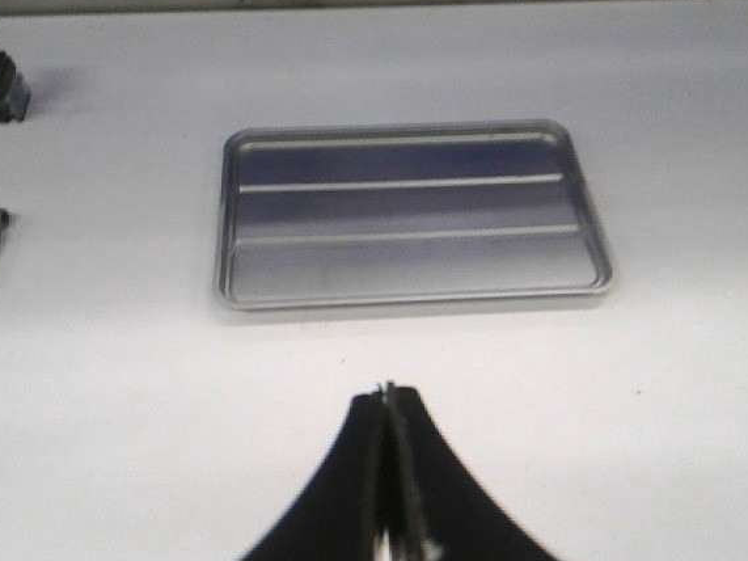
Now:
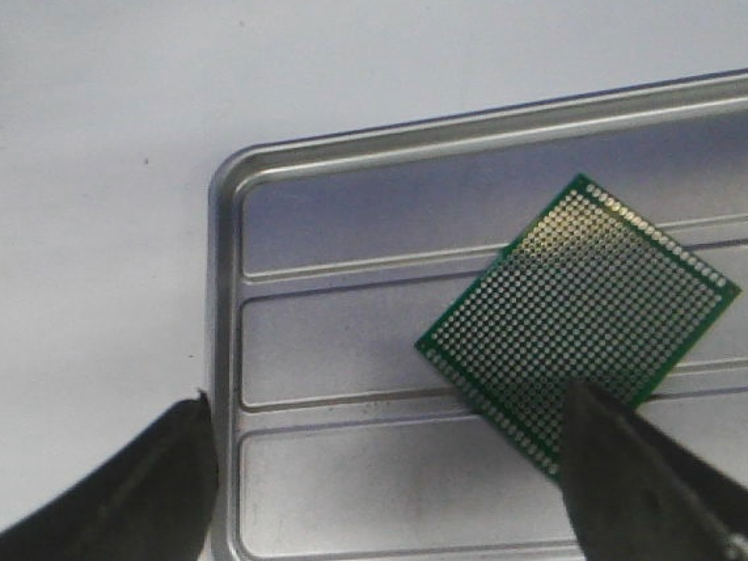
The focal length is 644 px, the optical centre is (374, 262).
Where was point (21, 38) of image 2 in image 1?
[111, 72]
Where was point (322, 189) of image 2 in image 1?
[284, 153]
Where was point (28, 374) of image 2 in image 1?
[110, 224]
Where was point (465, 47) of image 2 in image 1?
[362, 102]
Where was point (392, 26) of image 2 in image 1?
[325, 90]
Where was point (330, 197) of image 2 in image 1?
[288, 157]
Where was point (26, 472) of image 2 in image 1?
[108, 267]
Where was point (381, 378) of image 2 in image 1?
[310, 231]
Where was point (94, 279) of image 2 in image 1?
[152, 185]
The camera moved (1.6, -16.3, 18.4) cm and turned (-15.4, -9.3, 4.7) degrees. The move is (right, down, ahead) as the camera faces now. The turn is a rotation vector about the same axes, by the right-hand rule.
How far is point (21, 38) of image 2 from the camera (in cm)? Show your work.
In image 1: (111, 72)
Lens distortion: small
Without the rotation = (111, 72) rotated by (15.4, 9.3, -4.7) degrees = (181, -99)
Shift in x = 181 - 21 = 160 px
Pixels from centre = 181 - 374 = -193 px
Depth = (focal length · move right - pixels from centre · move ahead) / shift = (644 · 1.6 - (-193) · 18.4) / 160 = (1030.4 - (-3551.2)) / 160 = 4581.6 / 160 = 28.6 cm
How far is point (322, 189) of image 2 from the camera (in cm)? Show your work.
In image 1: (284, 153)
Lens distortion: small
Without the rotation = (284, 153) rotated by (15.4, 9.3, -4.7) degrees = (370, -32)
Shift in y = -32 - 189 = -221 px
Pixels from centre = -32 - 262 = -294 px
Depth = (focal length · move down - pixels from centre · move ahead) / shift = (644 · (-16.3) - (-294) · 18.4) / (-221) = (-10497.2 - (-5409.6)) / (-221) = -5087.6 / (-221) = 23.0 cm
